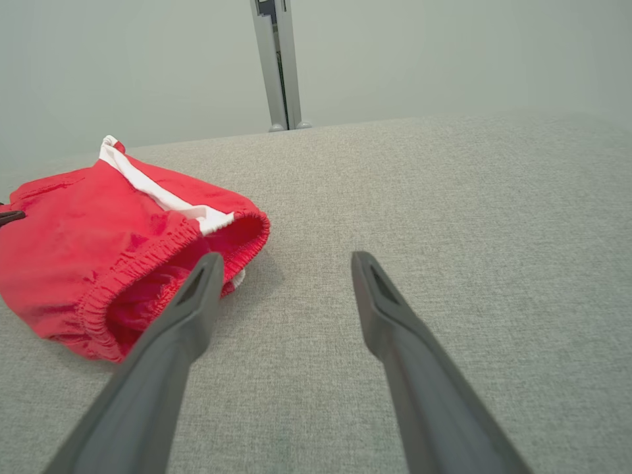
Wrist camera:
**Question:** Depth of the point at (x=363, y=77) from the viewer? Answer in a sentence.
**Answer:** It's 72.7 cm away.

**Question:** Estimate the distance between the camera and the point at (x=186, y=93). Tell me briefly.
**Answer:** 73.9 cm.

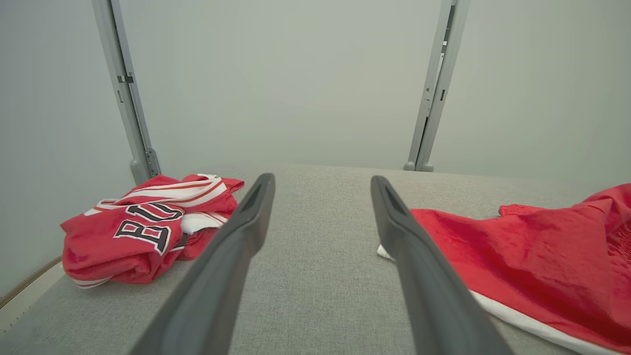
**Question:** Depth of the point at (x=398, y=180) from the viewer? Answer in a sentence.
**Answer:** It's 47.0 cm away.

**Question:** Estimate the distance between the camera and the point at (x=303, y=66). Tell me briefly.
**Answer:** 75.7 cm.

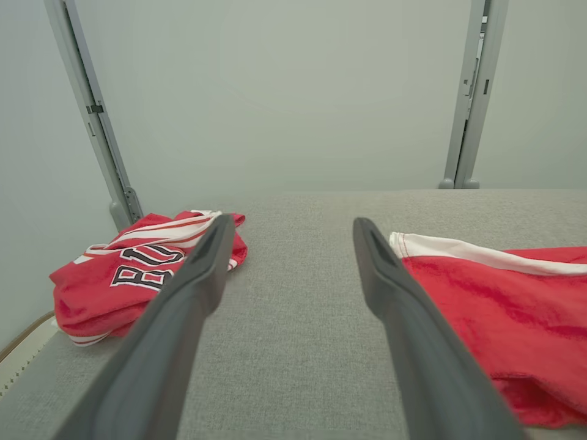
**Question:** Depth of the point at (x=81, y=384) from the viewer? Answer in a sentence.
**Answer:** It's 23.6 cm away.

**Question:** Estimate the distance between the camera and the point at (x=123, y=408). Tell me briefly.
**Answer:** 5.3 cm.

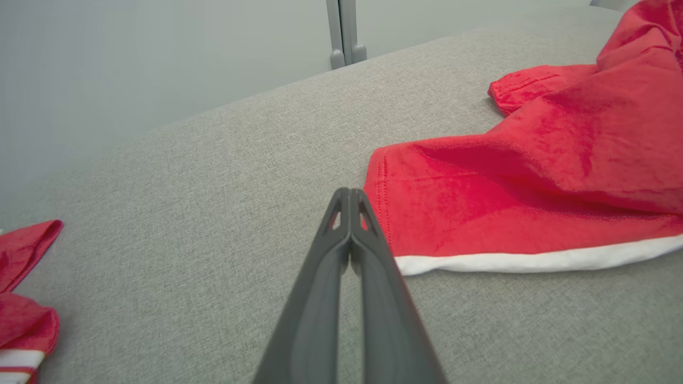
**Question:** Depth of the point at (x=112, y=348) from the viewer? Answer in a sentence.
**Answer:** It's 15.1 cm away.

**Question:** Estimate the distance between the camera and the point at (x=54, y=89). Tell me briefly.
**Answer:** 48.3 cm.

